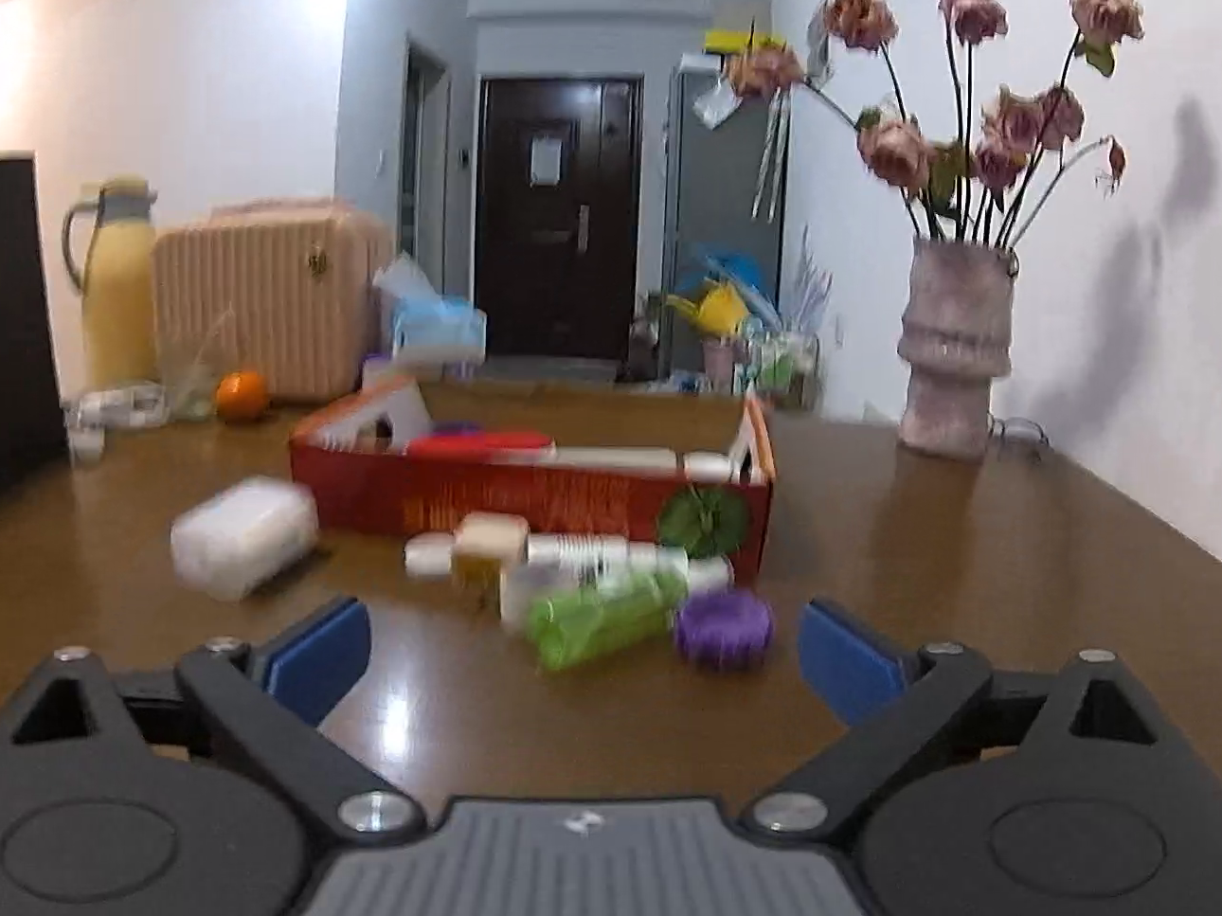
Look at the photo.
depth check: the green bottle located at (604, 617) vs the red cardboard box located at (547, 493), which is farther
the red cardboard box
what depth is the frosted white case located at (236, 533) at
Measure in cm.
37.9 cm
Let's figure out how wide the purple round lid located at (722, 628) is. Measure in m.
0.051 m
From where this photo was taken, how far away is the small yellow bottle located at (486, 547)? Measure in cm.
39.4 cm
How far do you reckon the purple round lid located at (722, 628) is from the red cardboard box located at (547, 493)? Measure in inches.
5.7 in
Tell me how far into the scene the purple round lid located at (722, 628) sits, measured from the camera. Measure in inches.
13.4 in
